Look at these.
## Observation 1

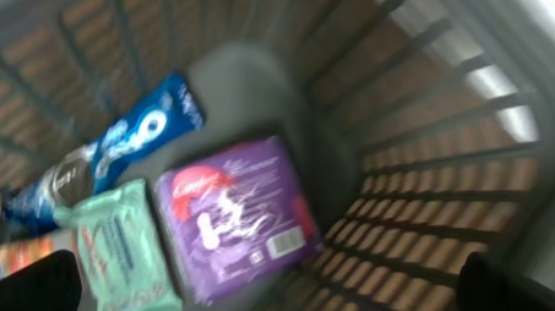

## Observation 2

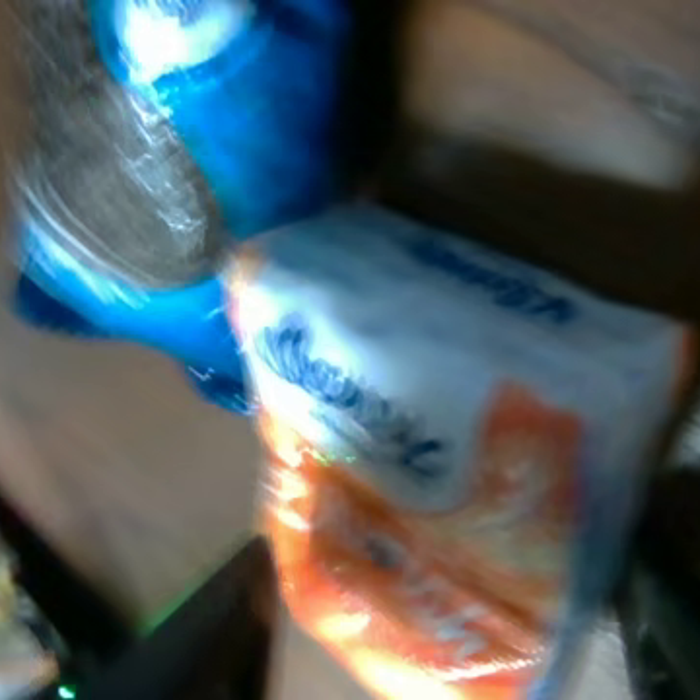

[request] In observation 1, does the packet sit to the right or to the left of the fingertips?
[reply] Left
